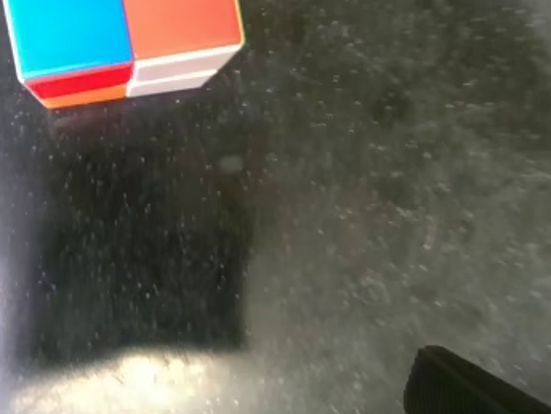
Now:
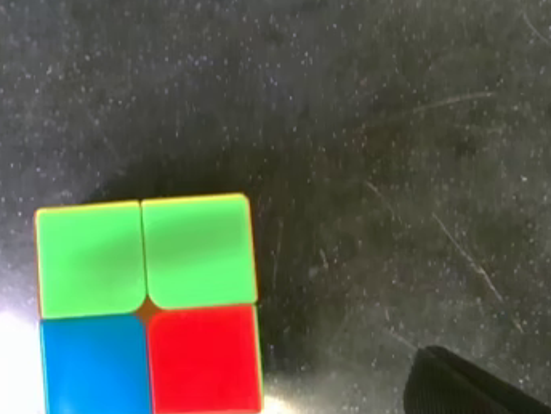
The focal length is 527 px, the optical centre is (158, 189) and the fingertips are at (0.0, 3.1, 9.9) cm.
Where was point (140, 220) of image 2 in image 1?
out of view
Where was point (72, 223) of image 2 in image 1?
out of view
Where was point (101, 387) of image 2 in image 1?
[77, 28]
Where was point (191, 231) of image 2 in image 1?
out of view
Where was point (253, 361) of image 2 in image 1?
out of view
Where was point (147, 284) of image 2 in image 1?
out of view
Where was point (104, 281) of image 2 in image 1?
out of view
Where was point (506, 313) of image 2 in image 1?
[453, 23]
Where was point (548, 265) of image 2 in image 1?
out of view
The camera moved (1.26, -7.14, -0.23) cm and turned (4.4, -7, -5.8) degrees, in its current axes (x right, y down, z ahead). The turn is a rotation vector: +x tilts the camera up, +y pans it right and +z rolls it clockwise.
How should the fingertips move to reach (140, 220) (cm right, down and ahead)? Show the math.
In image 1: out of view, so can't triangulate
Estimated depth ≈ 12.1 cm
Right of the camera = (x − centre x) × depth ÷ focal length = (140 − 158) × 12.1 ÷ 527 = -0.4 cm
Down from the camera = (y − centre y) × depth ÷ focal length = (220 − 189) × 12.1 ÷ 527 = 0.7 cm
Offset = (right, down, depth) − fingertips = (-0.4, 0.7, 12.1) − (0.0, 3.1, 9.9) = (-0.4, -2.4, 2.2) cm
If I closed now, would that point be between the fingertips? no
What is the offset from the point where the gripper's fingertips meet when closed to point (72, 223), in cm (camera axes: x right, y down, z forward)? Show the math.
In image 1: out of view, so can't triangulate
Estimated depth ≈ 12.2 cm
Right of the camera = (x − centre x) × depth ÷ focal length = (72 − 158) × 12.2 ÷ 527 = -2.0 cm
Down from the camera = (y − centre y) × depth ÷ focal length = (223 − 189) × 12.2 ÷ 527 = 0.8 cm
Offset = (right, down, depth) − fingertips = (-2.0, 0.8, 12.2) − (0.0, 3.1, 9.9) = (-2.0, -2.3, 2.3) cm
If I closed now, would that point be between the fingertips? no
